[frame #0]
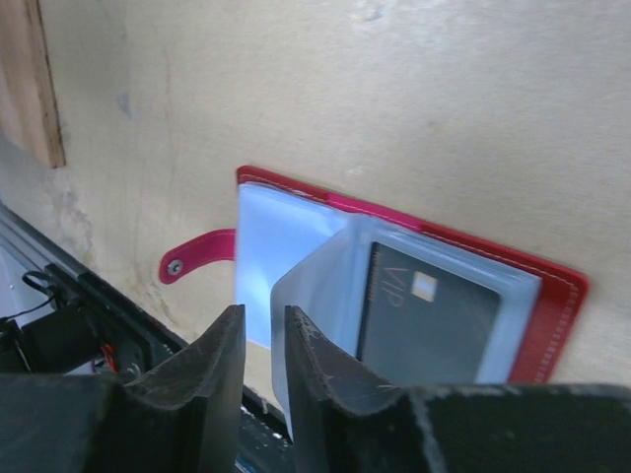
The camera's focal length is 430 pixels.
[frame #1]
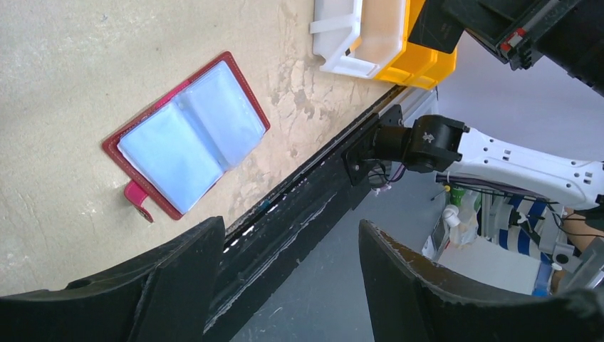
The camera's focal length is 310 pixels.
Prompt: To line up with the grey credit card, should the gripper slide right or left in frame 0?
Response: Right

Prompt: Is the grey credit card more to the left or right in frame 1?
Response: Right

